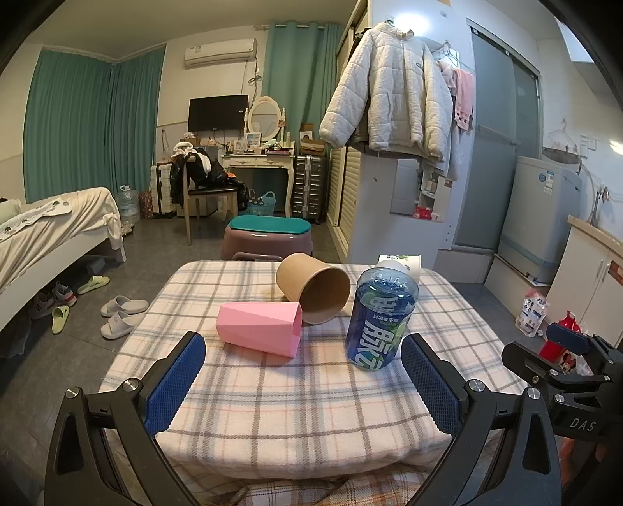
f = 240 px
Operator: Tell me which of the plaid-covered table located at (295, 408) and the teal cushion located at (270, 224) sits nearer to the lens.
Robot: The plaid-covered table.
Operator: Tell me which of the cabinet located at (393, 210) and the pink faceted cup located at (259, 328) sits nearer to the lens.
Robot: The pink faceted cup.
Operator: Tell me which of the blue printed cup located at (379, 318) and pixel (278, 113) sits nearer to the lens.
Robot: The blue printed cup located at (379, 318).
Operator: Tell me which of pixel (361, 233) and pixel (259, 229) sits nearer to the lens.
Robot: Pixel (259, 229).
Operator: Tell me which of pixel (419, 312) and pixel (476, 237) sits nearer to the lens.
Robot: Pixel (419, 312).
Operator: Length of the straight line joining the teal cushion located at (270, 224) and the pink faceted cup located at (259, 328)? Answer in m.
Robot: 0.676 meters.
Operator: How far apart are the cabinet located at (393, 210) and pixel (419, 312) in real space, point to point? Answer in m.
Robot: 1.122 meters.
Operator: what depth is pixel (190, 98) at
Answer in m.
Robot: 2.161 meters.
